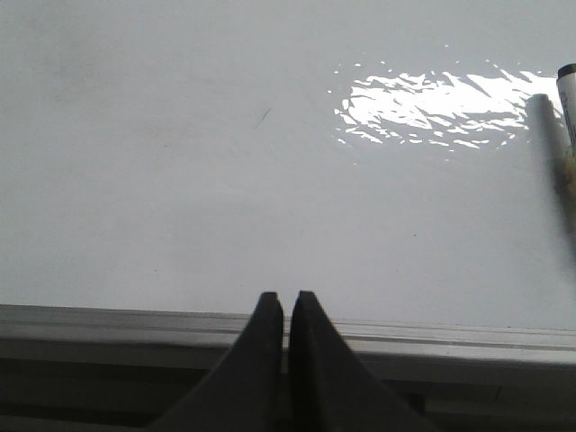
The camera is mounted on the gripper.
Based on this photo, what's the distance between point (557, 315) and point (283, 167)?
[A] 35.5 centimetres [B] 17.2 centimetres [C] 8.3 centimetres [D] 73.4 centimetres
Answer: B
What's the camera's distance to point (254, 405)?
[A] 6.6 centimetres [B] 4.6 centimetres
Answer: A
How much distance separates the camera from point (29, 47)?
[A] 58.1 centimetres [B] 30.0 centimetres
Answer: B
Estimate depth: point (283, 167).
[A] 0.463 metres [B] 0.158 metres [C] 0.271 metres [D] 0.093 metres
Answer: C
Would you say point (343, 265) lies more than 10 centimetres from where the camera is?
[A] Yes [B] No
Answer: A
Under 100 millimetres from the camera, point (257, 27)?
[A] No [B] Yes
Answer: A
